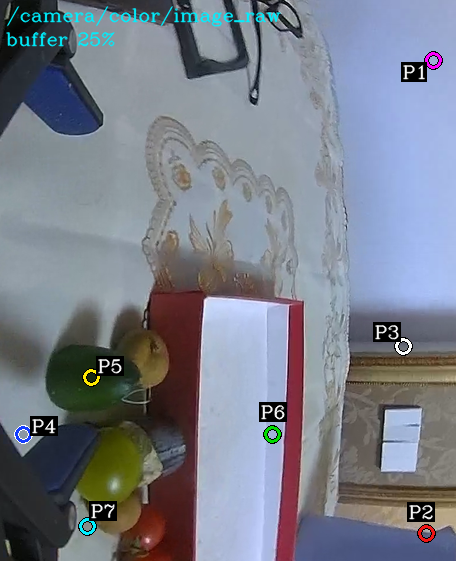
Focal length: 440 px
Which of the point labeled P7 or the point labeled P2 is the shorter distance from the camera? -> the point labeled P7
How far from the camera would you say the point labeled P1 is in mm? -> about 879 millimeters
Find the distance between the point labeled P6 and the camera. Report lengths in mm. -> about 390 millimeters
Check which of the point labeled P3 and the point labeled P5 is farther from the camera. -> the point labeled P3
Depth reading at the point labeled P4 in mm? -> about 161 millimeters
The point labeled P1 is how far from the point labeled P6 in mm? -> about 944 millimeters
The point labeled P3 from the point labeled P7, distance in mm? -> about 927 millimeters
